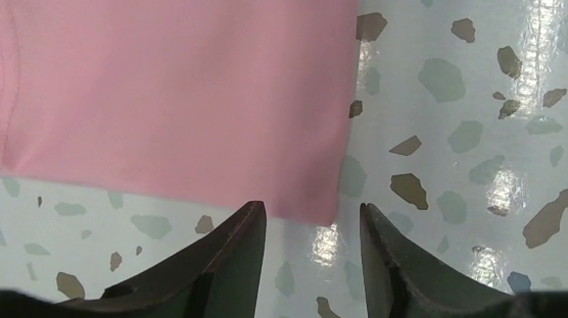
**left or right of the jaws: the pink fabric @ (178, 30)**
Left.

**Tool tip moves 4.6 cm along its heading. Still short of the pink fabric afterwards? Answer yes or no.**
Yes.

